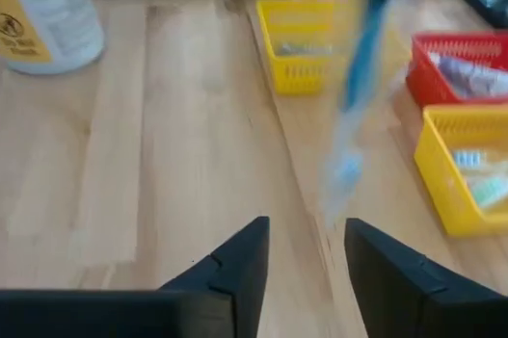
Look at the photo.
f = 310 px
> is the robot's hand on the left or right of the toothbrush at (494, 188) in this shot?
left
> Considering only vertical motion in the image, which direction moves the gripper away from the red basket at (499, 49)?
down
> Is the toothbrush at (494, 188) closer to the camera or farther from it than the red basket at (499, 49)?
closer
